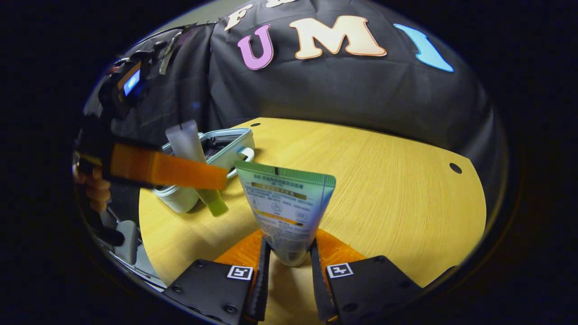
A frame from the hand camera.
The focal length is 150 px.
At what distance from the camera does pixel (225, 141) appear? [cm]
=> About 45 centimeters.
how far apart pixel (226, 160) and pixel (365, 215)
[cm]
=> About 32 centimeters.
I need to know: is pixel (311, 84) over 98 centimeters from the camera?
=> No.
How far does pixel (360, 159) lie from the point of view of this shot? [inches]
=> About 13 inches.
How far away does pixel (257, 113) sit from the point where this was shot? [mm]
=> About 797 millimeters.
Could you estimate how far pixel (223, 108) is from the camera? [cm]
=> About 92 centimeters.
